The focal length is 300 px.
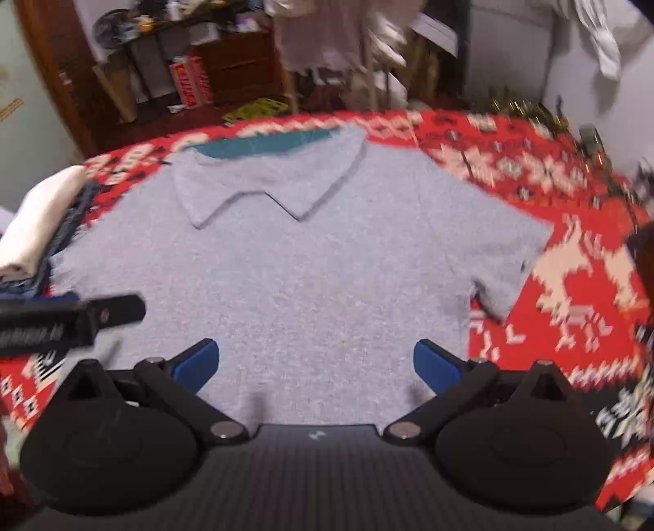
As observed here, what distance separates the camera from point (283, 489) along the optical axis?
0.039 metres

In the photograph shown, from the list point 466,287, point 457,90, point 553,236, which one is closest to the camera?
point 466,287

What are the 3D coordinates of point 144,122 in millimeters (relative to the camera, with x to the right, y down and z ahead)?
(-1390, -1173, 1974)

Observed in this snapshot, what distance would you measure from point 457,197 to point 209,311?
0.270 m

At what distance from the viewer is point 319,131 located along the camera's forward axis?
41.3 centimetres

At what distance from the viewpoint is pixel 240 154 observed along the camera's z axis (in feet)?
1.323

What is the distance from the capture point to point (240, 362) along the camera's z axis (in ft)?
0.721

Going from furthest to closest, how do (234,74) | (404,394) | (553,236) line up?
(234,74) → (553,236) → (404,394)

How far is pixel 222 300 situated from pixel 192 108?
2.183m

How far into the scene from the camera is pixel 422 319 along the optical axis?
22.0 cm

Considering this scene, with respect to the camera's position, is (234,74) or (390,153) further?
(234,74)

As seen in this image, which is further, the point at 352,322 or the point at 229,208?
the point at 229,208

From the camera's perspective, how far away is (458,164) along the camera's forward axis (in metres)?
0.331

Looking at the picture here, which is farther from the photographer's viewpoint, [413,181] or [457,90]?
[457,90]

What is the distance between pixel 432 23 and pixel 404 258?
1.608 m

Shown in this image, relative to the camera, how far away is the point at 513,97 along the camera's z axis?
1.171 m

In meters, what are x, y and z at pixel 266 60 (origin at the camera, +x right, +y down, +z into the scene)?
(-0.294, -1.246, 1.507)

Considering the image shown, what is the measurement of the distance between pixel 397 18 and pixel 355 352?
107.3 cm

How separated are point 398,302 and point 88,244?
40.0cm

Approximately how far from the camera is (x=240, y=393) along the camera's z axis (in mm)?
205

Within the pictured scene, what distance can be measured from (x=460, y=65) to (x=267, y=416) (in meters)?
1.802

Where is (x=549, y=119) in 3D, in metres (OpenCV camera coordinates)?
(1.244, -0.787, 1.109)

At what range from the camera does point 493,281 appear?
21.8 cm
